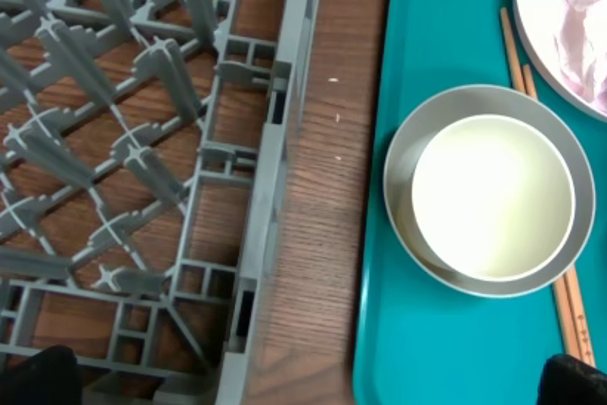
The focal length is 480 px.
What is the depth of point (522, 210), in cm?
22.0
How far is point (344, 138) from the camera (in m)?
0.315
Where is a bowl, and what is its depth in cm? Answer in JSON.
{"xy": [476, 99], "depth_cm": 27.6}
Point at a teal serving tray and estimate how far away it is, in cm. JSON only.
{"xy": [455, 349], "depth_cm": 29.2}
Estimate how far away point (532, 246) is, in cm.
21.7
